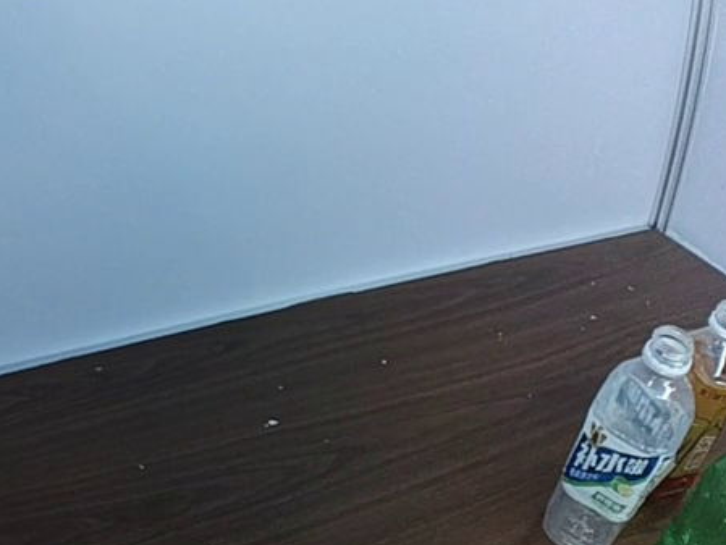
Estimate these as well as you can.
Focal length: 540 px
[request] From pixel (214,31), how far is pixel (333,340)?
A) 51.6 centimeters B) 35.0 centimeters
[reply] B) 35.0 centimeters
[request] From pixel (641,498), how far is pixel (458,222)?
A) 47.5 centimeters B) 17.0 centimeters C) 28.5 centimeters D) 79.3 centimeters
[reply] A) 47.5 centimeters
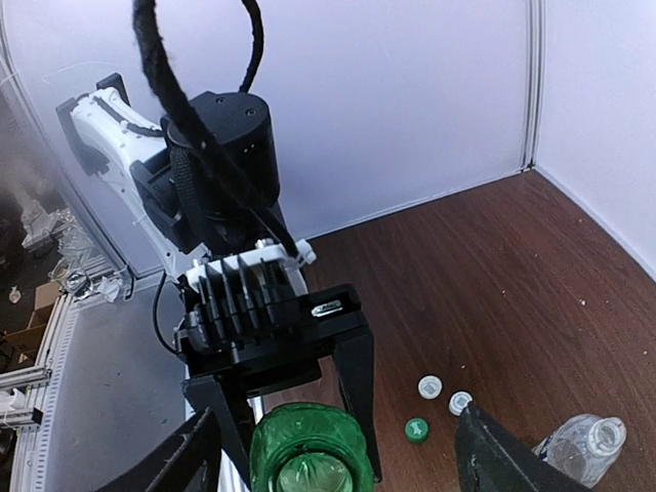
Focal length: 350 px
[request] From pixel (557,463), how far is pixel (404,22)?
A) 103.6 centimeters B) 66.6 centimeters C) 161.2 centimeters
[reply] B) 66.6 centimeters
[request] From pixel (56,335), how far is pixel (334,237)?
A) 332.0 centimeters B) 153.8 centimeters C) 71.2 centimeters D) 716.9 centimeters
[reply] C) 71.2 centimeters
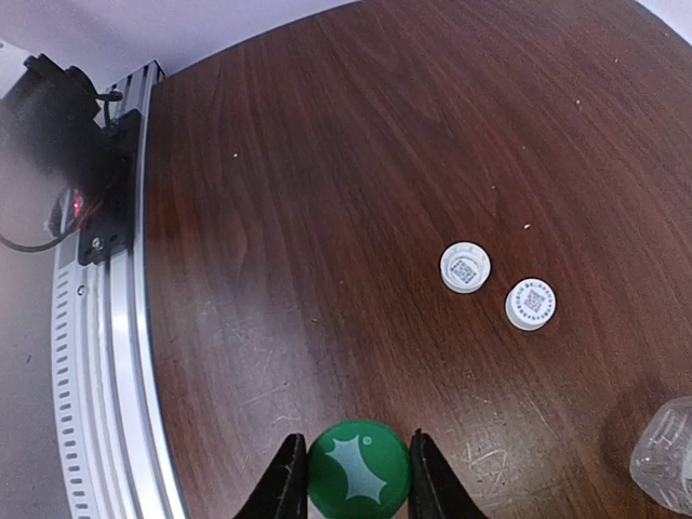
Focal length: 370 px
[request] From pixel (60,169), how far is pixel (542,331)?
A) 40.6 centimeters B) 83.0 centimeters C) 169.5 centimeters D) 346.1 centimeters
[reply] A) 40.6 centimeters
[request] From pixel (351,367), how far is pixel (237,243)?
A) 8.6 centimeters B) 18.4 centimeters C) 12.6 centimeters
[reply] C) 12.6 centimeters
